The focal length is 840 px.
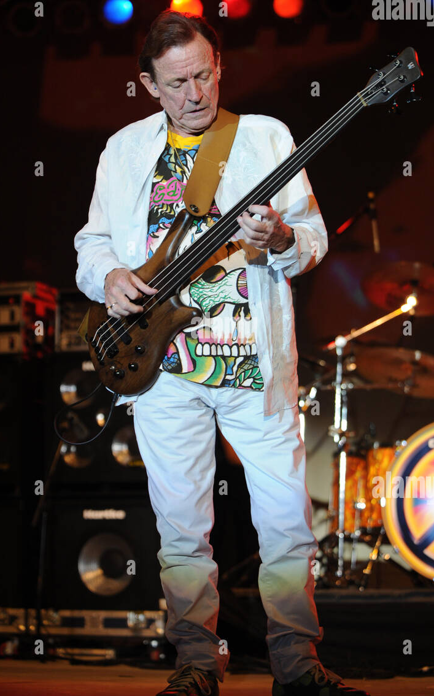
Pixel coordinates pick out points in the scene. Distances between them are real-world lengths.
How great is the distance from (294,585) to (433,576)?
1.97 m

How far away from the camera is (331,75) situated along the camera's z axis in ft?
16.2

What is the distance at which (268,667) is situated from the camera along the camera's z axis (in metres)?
3.26

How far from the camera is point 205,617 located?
2277mm

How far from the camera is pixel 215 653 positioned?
2.26 m

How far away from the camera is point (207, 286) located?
2377mm

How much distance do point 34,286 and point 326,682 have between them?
2477 millimetres

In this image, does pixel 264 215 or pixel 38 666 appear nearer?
pixel 264 215

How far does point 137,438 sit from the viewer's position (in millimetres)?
2417

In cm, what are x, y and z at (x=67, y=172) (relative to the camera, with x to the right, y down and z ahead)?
(-89, -105, 504)

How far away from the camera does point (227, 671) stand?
3187 mm

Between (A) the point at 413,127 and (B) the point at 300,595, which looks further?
(A) the point at 413,127

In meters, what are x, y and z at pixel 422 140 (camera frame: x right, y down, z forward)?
(1.20, -1.22, 4.95)

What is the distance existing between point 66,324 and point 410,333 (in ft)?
6.90

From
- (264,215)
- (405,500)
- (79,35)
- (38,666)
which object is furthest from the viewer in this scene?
(79,35)

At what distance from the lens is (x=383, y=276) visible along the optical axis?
4443 millimetres

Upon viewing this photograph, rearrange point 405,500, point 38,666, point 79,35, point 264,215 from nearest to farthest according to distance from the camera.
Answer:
1. point 264,215
2. point 38,666
3. point 405,500
4. point 79,35

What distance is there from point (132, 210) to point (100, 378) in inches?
19.6

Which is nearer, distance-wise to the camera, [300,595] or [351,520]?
[300,595]

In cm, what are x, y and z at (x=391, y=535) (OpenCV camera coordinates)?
(85, 91, 407)

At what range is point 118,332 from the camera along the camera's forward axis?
2368 millimetres

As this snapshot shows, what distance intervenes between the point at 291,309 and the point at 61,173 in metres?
3.02

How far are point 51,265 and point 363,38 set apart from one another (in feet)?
7.39
